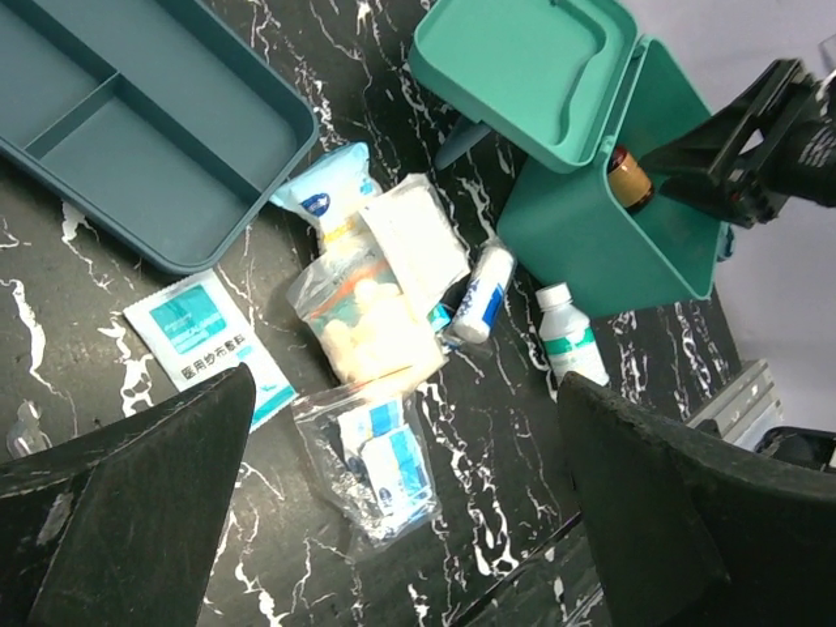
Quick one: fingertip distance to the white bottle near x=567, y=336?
about 335mm
